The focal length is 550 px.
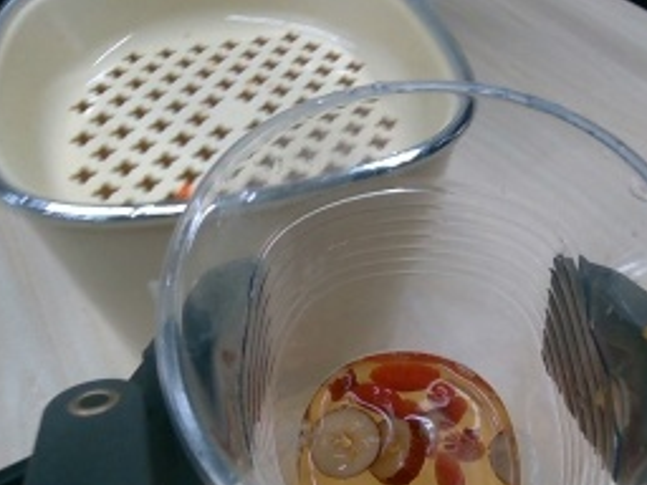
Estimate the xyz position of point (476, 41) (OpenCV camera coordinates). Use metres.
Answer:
(0.121, -0.159, 0.432)

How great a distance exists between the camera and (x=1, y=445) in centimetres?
22.4

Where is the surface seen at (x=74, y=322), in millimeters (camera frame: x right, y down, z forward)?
(-115, 37, 262)

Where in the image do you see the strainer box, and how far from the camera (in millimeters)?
(203, 82), 210 millimeters

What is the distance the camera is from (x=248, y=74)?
213mm

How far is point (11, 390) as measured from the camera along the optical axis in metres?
0.239

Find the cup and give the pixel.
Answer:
(443, 324)

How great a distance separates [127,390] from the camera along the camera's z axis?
7.3 centimetres

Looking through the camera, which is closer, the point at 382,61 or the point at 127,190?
the point at 127,190

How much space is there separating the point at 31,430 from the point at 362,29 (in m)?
0.211

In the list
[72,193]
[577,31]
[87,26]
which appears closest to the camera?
[72,193]

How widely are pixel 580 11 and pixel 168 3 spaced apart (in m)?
0.388

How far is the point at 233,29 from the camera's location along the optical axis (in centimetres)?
23.4

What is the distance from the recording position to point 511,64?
1.348 feet

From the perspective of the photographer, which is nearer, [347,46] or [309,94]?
[309,94]

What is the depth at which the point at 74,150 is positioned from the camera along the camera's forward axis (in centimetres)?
18.6

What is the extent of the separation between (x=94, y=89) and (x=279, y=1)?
3.26 inches

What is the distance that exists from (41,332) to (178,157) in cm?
13.1

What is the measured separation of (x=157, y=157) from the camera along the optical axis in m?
0.183
